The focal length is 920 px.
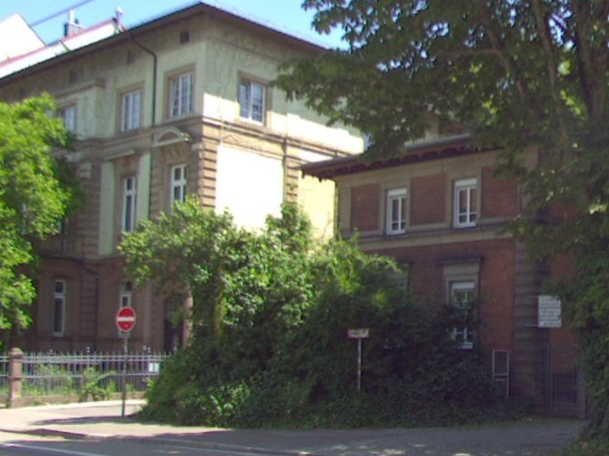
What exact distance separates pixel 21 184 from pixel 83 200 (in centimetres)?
270

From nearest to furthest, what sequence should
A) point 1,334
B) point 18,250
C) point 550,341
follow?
point 550,341
point 18,250
point 1,334

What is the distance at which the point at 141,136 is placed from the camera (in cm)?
3630

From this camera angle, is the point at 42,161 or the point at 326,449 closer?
the point at 326,449

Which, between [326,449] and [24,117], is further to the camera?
[24,117]

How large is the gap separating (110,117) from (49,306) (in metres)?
7.42

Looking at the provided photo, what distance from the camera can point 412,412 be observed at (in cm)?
2032

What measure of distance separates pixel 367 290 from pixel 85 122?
69.5 feet

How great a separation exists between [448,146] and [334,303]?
6.86 m

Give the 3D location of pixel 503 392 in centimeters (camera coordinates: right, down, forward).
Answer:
(488, 392, 2196)

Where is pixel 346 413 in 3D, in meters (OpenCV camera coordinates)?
(0.93, 4.00, 20.32)

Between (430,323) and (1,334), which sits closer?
(430,323)

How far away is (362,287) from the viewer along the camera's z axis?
2062cm

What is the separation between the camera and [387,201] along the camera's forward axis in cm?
2745

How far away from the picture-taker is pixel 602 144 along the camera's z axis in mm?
12260

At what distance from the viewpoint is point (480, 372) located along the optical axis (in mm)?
21202

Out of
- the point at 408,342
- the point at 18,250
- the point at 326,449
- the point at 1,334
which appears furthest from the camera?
the point at 1,334

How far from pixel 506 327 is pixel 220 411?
7.57m

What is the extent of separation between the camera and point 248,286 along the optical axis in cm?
2184

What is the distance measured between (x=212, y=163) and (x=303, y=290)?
12.6m

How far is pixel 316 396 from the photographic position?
21.5 metres

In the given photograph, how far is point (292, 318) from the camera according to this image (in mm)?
21171

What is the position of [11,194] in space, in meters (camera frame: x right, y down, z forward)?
(-9.27, -0.95, 32.87)
